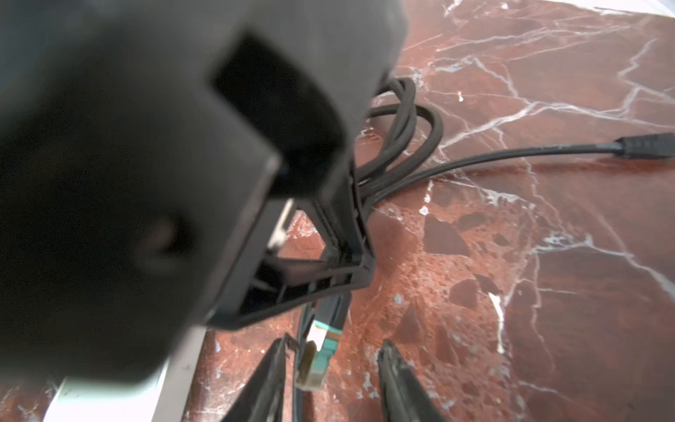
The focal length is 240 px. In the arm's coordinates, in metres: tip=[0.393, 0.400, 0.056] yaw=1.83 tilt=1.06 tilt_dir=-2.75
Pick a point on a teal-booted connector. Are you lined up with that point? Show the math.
Teal-booted connector: at (317, 351)
Spot straight below the gripper: (326, 348)
Offset right in the image ≈ -0.002 m
Offset up in the image ≈ 0.000 m
Image right, in the arm's axes = (cos(yaw), sin(yaw)) = (cos(1.83), sin(1.83)) = (-0.256, 0.967)
Image up, in the arm's axes = (-sin(yaw), cos(yaw)) = (-0.967, -0.256)
Move = offset right * image right + offset up * image up = -0.002 * (-0.256, 0.967) + 0.000 * (-0.967, -0.256) = (0.001, -0.002) m
Target = tip + move = (0.393, 0.400) + (0.001, -0.002) = (0.394, 0.398) m
Length of the move = sqrt(0.001^2 + (-0.002)^2) = 0.002 m
Lined up (within 0.02 m)? 0.002 < 0.02, so yes
